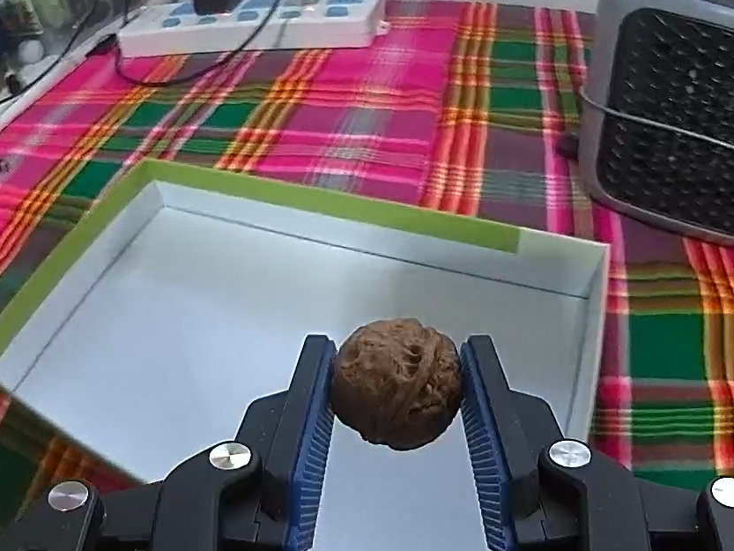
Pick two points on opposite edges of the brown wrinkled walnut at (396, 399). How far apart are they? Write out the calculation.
Physical span ≈ 2.7 cm
Edge pixels: (396, 318), (396, 450)
Apparent span = 450 − 318 = 132 px
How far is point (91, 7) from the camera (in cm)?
53.0
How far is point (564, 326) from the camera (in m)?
0.218
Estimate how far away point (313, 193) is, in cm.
24.5
